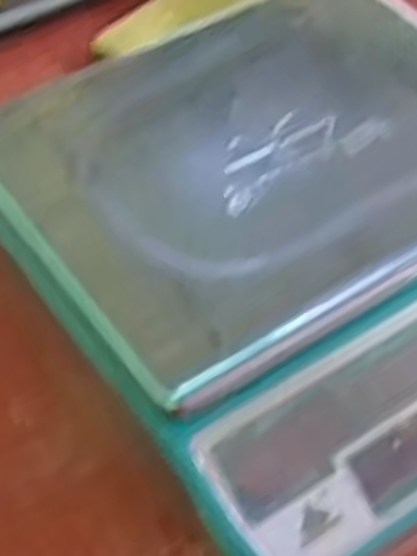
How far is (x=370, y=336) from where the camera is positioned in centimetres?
47.9

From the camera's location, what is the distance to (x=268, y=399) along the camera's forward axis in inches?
17.95

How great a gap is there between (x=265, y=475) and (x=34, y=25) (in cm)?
47.9

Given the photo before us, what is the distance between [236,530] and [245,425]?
0.161 feet

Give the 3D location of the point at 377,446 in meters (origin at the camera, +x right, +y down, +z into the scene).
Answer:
(0.084, 0.084, 0.470)

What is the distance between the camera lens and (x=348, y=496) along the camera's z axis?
1.504 feet

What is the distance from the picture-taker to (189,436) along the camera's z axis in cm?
44.2

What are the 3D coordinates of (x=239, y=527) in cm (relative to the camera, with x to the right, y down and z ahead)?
(1.4, 11.6, 43.7)

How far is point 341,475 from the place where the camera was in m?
0.460

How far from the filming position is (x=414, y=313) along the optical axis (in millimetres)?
487

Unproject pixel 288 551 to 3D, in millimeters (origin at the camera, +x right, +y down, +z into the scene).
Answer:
(37, 129, 440)

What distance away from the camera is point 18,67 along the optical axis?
0.726 metres

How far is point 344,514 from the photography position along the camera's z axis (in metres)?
0.456

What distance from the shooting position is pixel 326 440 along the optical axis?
0.463 m
